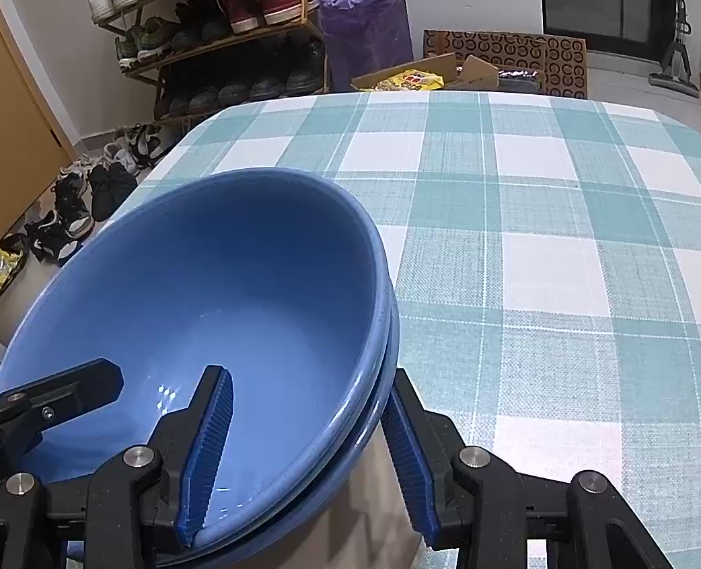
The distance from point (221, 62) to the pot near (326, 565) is 1374 mm.
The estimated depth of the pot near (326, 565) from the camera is 150 mm.
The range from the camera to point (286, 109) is 511 mm.
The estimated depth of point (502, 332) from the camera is 244 mm.
